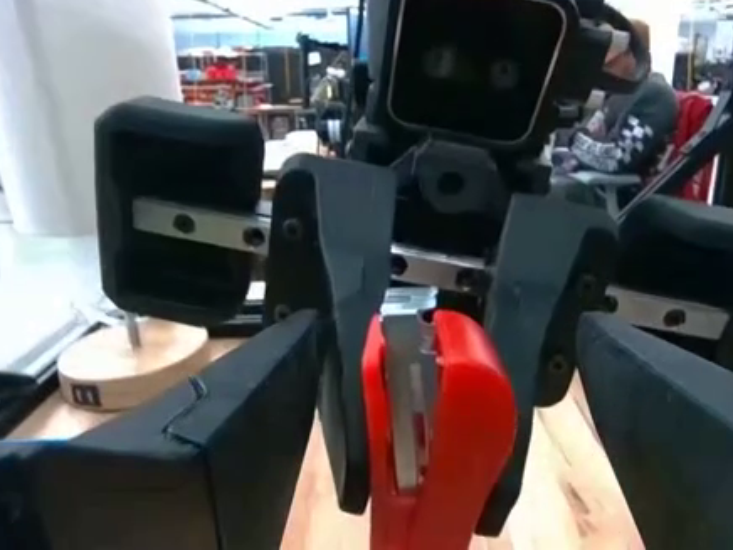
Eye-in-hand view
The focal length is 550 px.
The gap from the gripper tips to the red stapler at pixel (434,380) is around three centimetres.
